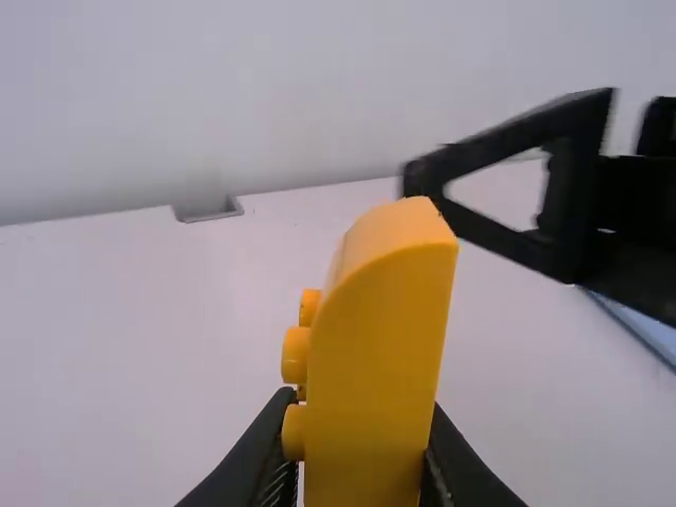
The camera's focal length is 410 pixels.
<question>State the distance between the gripper fingertips and the yellow block at (375,360).</question>
<answer>0.041 m</answer>
